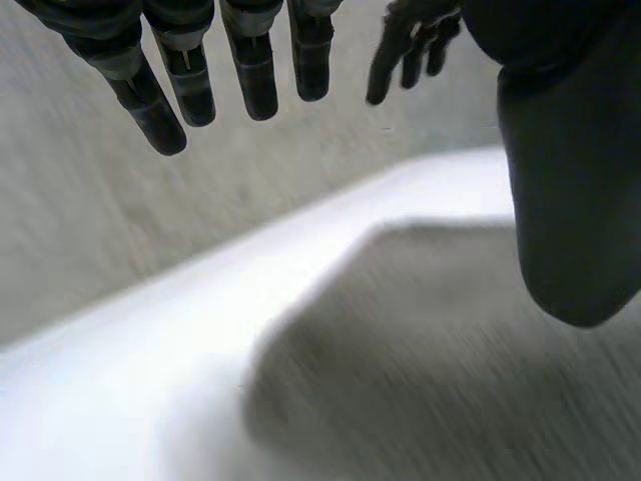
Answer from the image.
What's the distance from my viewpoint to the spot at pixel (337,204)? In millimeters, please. 735
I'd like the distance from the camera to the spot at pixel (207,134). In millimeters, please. 672
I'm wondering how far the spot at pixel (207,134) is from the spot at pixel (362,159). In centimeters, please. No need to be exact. 35
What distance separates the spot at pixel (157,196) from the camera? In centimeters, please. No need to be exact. 64
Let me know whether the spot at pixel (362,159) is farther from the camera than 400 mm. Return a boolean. true
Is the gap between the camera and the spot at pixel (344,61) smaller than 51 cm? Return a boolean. false
